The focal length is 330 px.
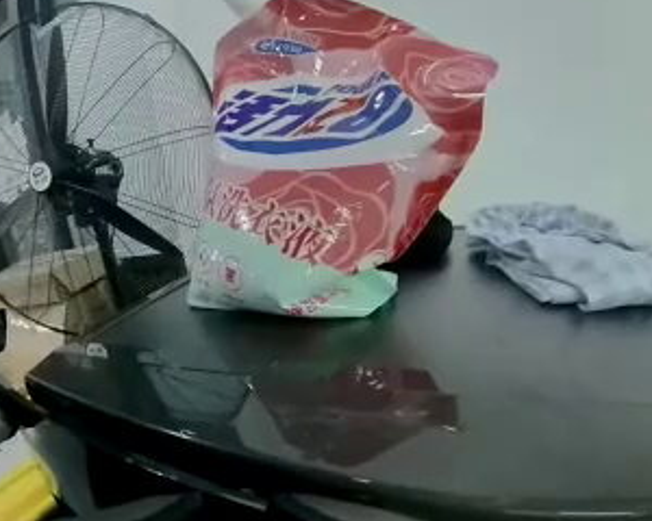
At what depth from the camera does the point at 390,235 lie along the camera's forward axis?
215 millimetres

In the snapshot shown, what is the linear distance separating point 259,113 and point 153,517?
258 millimetres

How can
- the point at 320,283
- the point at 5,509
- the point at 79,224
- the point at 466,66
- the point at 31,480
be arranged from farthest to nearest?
1. the point at 79,224
2. the point at 31,480
3. the point at 5,509
4. the point at 466,66
5. the point at 320,283

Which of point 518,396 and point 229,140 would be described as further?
point 229,140

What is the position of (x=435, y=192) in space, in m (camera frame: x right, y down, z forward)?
(0.071, -0.045, 0.221)

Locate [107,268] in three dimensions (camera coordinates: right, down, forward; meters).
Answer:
(-0.568, -0.002, 0.746)

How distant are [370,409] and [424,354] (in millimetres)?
53

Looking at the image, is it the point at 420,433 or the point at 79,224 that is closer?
the point at 420,433

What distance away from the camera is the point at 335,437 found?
0.369ft

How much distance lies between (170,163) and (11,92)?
1.626 meters

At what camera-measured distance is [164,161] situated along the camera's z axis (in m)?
0.643

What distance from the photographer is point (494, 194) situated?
78.3cm

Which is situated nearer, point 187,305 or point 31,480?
point 187,305

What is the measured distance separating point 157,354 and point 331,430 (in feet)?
0.402

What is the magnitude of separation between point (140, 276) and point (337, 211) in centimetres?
78.7

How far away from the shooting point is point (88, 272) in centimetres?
103.8

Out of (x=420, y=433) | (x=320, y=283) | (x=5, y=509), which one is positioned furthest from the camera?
(x=5, y=509)

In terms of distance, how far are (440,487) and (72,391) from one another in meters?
0.188

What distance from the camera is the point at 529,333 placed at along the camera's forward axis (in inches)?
7.26

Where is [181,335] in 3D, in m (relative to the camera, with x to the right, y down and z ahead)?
(-0.101, 0.051, 0.210)

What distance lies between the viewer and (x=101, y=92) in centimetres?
60.8

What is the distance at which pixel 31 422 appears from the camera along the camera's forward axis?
13.9 centimetres

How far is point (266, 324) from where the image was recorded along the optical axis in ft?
0.727
